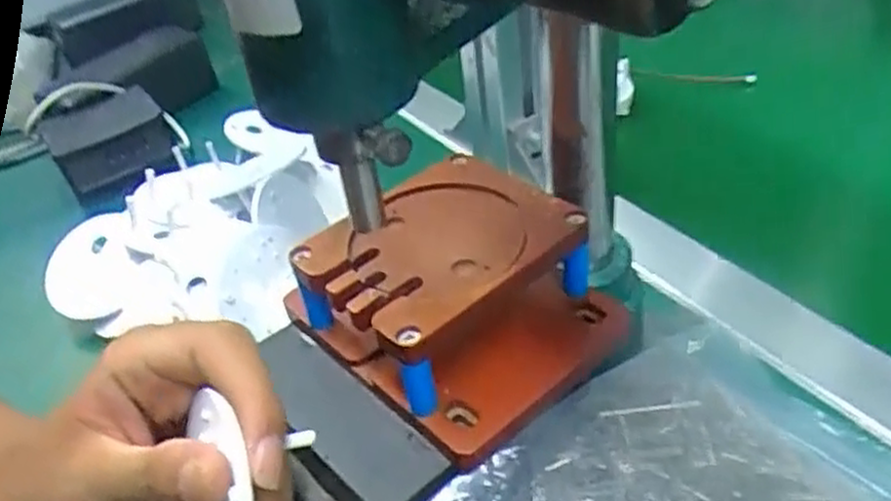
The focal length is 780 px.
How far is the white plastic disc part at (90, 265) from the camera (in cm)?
42.9
